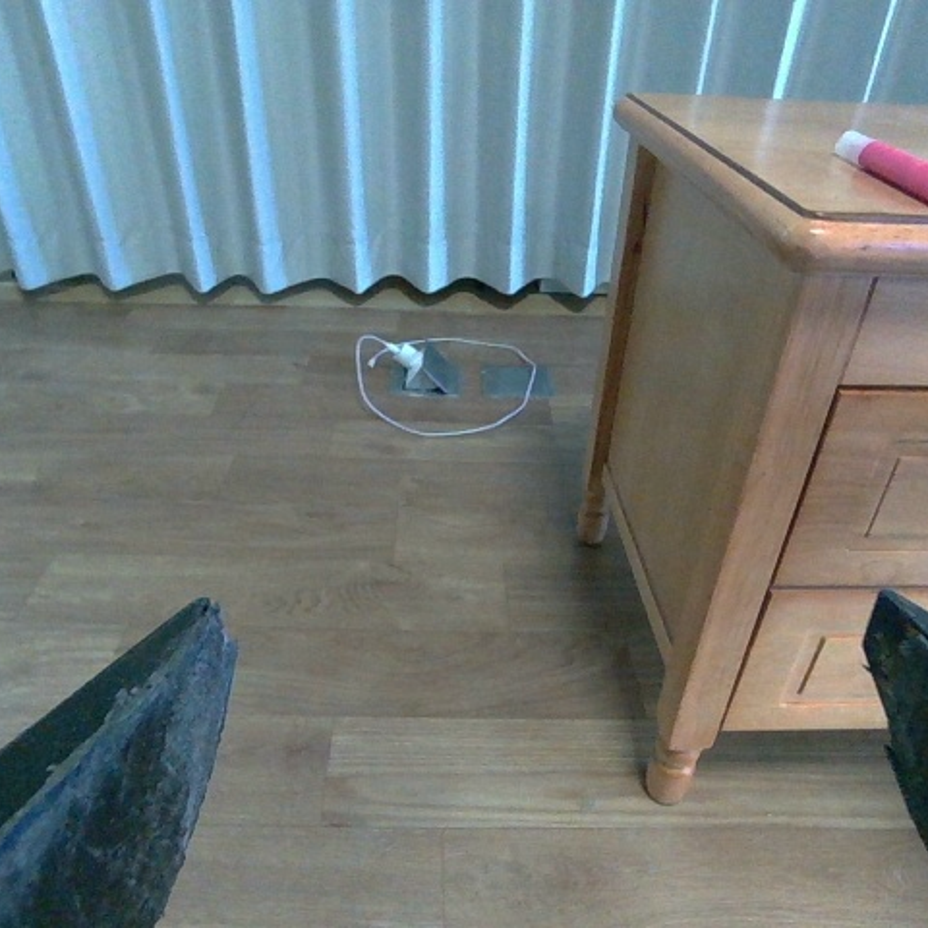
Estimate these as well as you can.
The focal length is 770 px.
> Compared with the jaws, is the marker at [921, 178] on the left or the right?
right
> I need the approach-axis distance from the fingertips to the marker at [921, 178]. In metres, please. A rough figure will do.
Around 0.33 metres forward.
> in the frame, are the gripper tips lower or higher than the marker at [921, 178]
The gripper tips are lower in the frame.
